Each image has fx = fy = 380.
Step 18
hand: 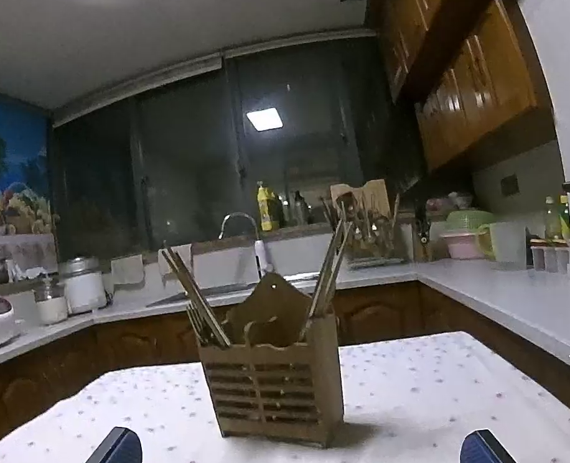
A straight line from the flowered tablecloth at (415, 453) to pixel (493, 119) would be 1.109 m long.
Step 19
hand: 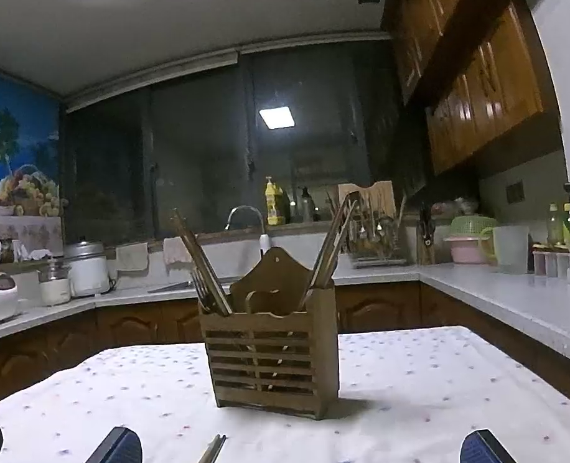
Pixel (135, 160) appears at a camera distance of 2.392 m.
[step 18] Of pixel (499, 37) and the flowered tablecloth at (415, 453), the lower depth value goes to the flowered tablecloth at (415, 453).
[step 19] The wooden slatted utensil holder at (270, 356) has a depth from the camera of 0.393 m.
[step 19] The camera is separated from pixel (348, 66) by 2.219 m.
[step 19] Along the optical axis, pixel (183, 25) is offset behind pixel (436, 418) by 1.648 m.
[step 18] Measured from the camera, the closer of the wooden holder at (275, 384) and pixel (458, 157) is the wooden holder at (275, 384).
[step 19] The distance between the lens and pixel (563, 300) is 0.586 m.
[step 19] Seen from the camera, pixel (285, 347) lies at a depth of 0.384 m.
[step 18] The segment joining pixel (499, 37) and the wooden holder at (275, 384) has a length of 1.113 m.
